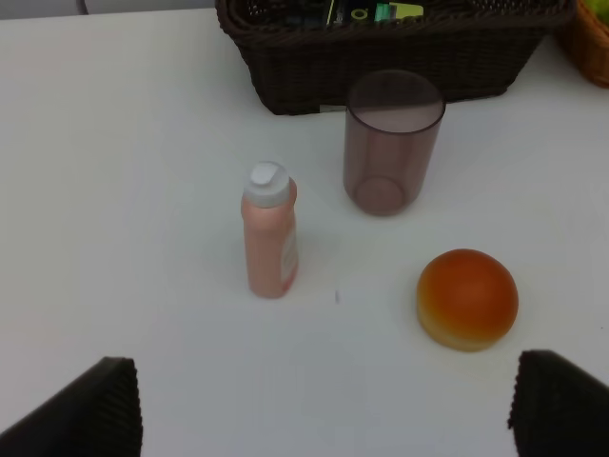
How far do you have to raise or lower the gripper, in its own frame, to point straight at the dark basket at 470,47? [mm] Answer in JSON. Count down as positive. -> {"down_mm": -28}
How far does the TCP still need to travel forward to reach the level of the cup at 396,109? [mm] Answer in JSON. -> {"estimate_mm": 309}
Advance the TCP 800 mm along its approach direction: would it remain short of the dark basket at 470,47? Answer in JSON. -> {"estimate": false}
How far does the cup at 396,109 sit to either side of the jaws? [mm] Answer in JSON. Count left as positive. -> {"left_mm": -60}
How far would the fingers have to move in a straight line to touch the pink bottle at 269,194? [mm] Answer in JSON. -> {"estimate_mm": 216}
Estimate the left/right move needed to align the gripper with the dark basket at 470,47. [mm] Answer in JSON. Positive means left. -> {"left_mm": -133}
